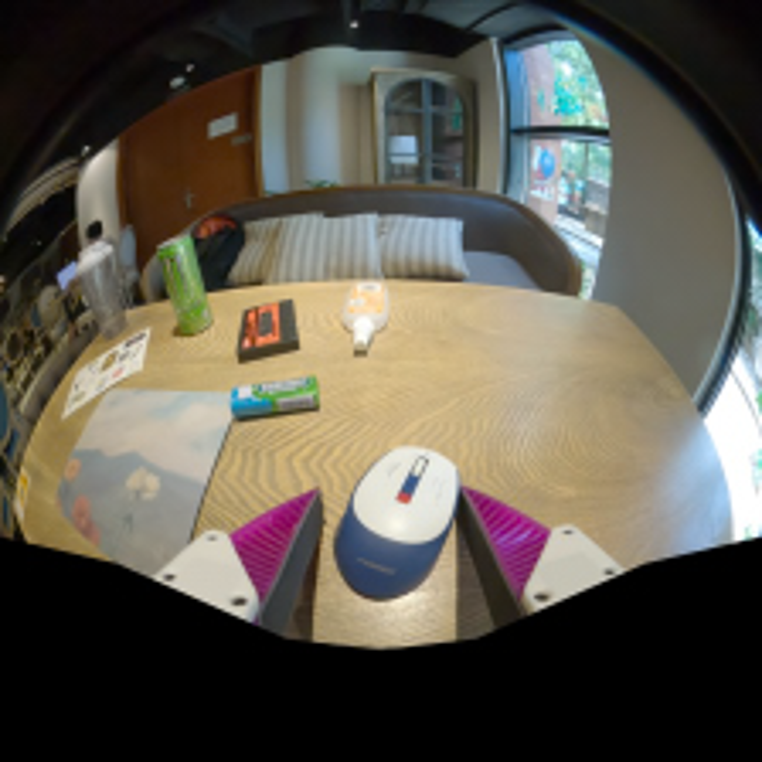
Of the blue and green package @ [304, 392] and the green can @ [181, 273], the blue and green package is less tall.
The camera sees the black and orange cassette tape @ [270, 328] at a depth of 359 mm.
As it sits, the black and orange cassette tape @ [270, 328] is 18 mm tall.
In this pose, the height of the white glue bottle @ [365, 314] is 26 mm.
